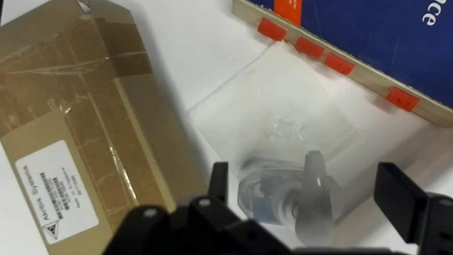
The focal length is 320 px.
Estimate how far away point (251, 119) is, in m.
0.32
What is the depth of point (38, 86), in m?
0.26
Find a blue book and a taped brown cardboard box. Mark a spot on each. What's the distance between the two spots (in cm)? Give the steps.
Blue book: pixel (419, 38), depth ~ 28.2 cm
Taped brown cardboard box: pixel (89, 128), depth ~ 26.0 cm
Difference across the image ~ 28.9 cm
Depth difference = 28.2 - 26.0 = 2.2 cm
Distance = sqrt(difference across the image**2 + depth difference**2) = sqrt(28.9**2 + 2.2**2) = 29.0 cm
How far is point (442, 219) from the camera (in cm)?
10.5
